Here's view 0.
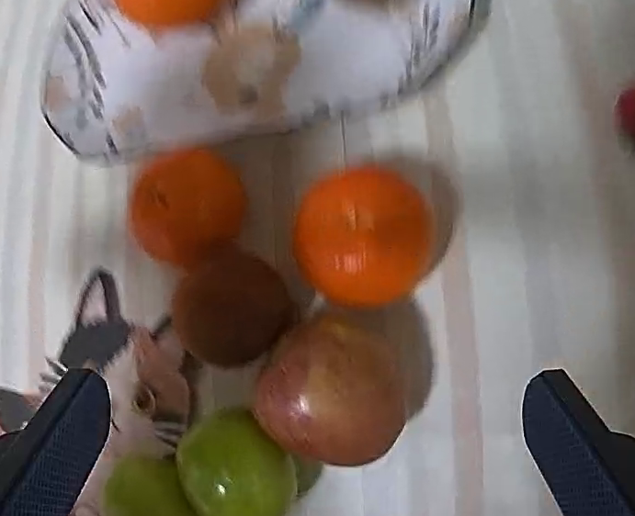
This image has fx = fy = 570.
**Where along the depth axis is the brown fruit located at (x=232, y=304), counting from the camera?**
25.0 cm

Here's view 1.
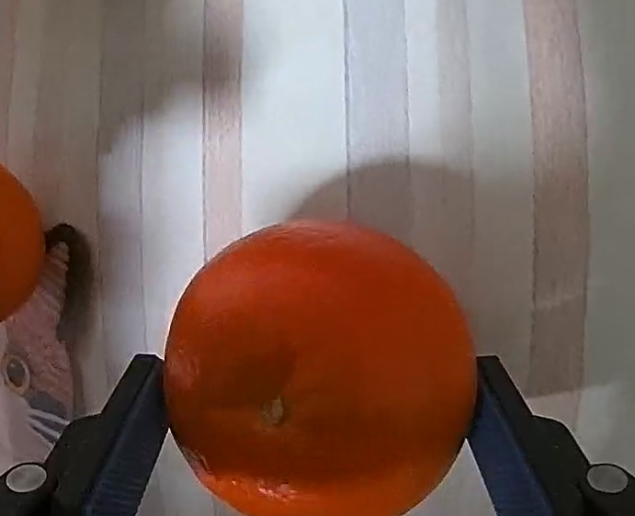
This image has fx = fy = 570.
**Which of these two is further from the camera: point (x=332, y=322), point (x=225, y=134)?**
Point (x=225, y=134)

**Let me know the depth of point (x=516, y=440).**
8.4 cm

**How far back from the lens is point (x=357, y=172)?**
13.6 cm

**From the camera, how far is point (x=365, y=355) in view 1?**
9.0 cm

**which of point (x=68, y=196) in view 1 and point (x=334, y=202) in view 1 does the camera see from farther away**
Point (x=68, y=196) in view 1

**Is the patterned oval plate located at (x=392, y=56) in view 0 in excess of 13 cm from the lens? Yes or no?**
Yes

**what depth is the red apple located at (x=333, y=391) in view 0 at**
21.6 cm

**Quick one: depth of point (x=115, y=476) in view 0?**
26.5 cm

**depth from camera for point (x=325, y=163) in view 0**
29.7 cm

